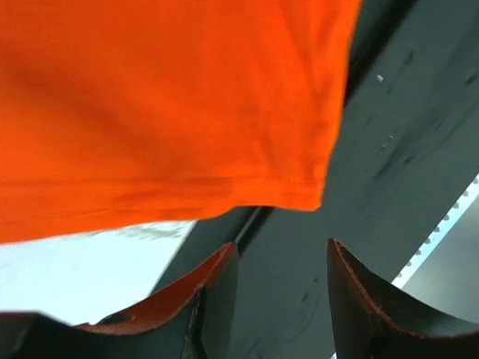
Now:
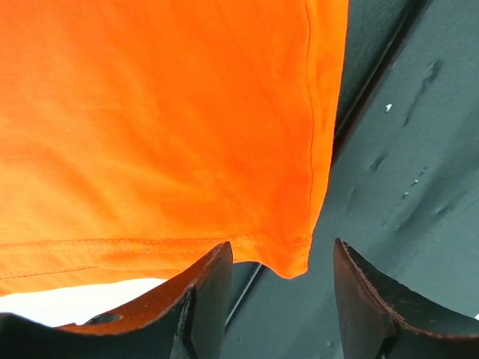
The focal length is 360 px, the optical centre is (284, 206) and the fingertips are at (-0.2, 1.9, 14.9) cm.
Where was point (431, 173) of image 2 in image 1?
[401, 131]
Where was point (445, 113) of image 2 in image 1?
[414, 88]
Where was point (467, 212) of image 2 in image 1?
[422, 162]
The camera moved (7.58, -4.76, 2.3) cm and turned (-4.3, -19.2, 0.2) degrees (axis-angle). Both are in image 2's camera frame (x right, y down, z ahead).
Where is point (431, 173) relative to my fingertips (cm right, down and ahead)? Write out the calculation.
Same point in image 1: (401, 131)
Lens distortion: small
Without the rotation = (401, 131) rotated by (4.3, 19.2, -0.2) degrees = (562, 83)
Shift in x = 562 − 431 = 131 px
Pixels from centre = 562 − 284 = 278 px
Depth = (focal length × move right − pixels from centre × move ahead) / shift = (360 × 7.58 − 278 × 2.3) / 131 = (2728.8 − 639.4) / 131 = 2089.4 / 131 = 15.9 cm
Right of the camera = (x − centre x) × depth / focal length = (431 − 284) × 15.9 / 360 = 6.5 cm
Down from the camera = (y − centre y) × depth / focal length = (173 − 206) × 15.9 / 360 = -1.5 cm
Offset = (right, down, depth) − fingertips = (6.5, -1.5, 15.9) − (-0.2, 1.9, 14.9) = (6.7, -3.4, 1.0) cm
Is that point where the fingertips would close? no
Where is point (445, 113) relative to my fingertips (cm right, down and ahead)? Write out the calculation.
Same point in image 1: (414, 88)
Lens distortion: small
Without the rotation = (414, 88) rotated by (4.3, 19.2, -0.2) degrees = (583, 27)
Shift in x = 583 − 445 = 138 px
Pixels from centre = 583 − 284 = 299 px
Depth = (focal length × move right − pixels from centre × move ahead) / shift = (360 × 7.58 − 299 × 2.3) / 138 = (2728.8 − 687.7) / 138 = 2041.1 / 138 = 14.8 cm
Right of the camera = (x − centre x) × depth / focal length = (445 − 284) × 14.8 / 360 = 6.6 cm
Down from the camera = (y − centre y) × depth / focal length = (113 − 206) × 14.8 / 360 = -3.8 cm
Offset = (right, down, depth) − fingertips = (6.6, -3.8, 14.8) − (-0.2, 1.9, 14.9) = (6.8, -5.7, -0.1) cm
Is that point where the fingertips would close? no
